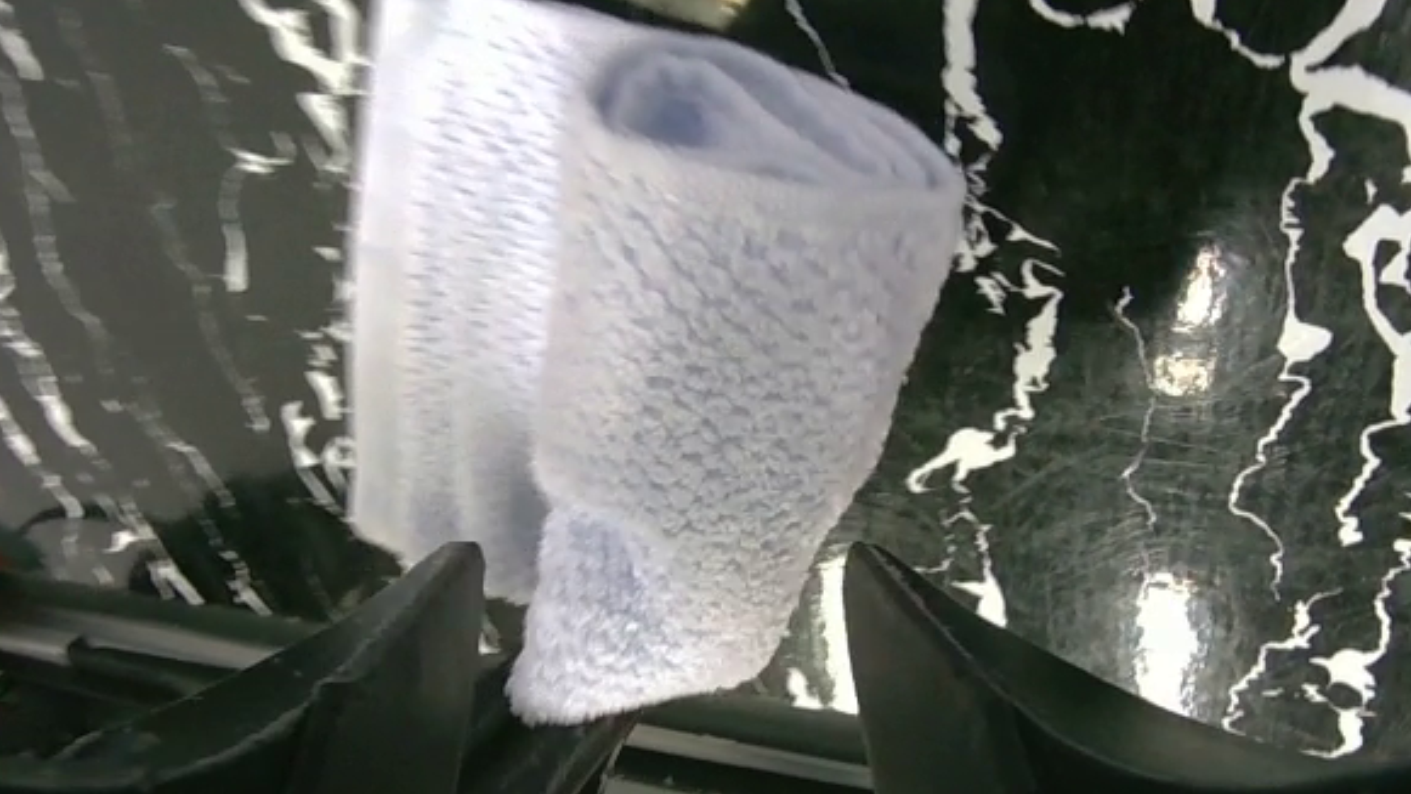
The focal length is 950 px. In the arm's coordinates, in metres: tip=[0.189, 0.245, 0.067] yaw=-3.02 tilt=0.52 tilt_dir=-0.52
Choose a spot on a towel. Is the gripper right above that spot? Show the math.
Towel: pixel (649, 258)
Where the gripper would land: (700, 515)
Gap right in the image ≈ -0.008 m
Gap up in the image ≈ 0.045 m
Image right, in the arm's axes = (cos(yaw), sin(yaw)) = (cos(-3.02), sin(-3.02)) = (-0.993, -0.121)
Image up, in the arm's axes = (-sin(yaw), cos(yaw)) = (0.121, -0.993)
Move = gap right × image right + gap up × image up = -0.008 × (-0.993, -0.121) + 0.045 × (0.121, -0.993) = (0.013, -0.044) m
Goal = tip + move = (0.189, 0.245) + (0.013, -0.044) = (0.202, 0.201) m
Length of the move = √(0.013² + (-0.044)²) = 0.046 m
Lined up (within 0.02 m)? 0.046 ≥ 0.02, so no
